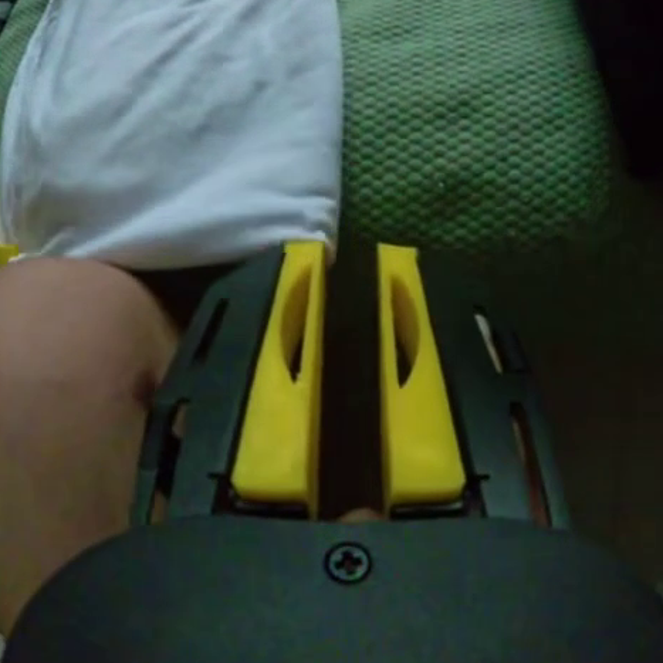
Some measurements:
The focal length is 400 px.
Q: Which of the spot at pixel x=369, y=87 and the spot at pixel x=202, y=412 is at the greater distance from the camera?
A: the spot at pixel x=369, y=87
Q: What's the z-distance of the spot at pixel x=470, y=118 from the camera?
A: 16.9 centimetres
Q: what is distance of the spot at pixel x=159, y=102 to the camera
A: 19.4 centimetres
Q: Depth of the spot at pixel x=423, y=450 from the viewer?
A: 6.9 centimetres
